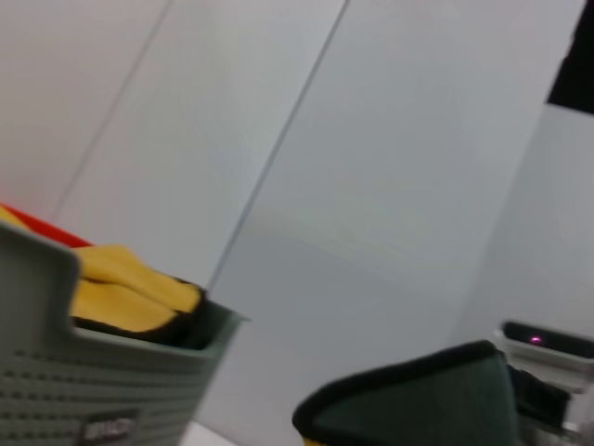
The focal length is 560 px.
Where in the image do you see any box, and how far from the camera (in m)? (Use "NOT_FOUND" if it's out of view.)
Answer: (x=55, y=371), 0.282 m
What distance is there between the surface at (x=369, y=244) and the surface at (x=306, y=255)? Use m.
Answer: 0.108
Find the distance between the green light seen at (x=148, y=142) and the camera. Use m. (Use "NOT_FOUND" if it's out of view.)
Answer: NOT_FOUND
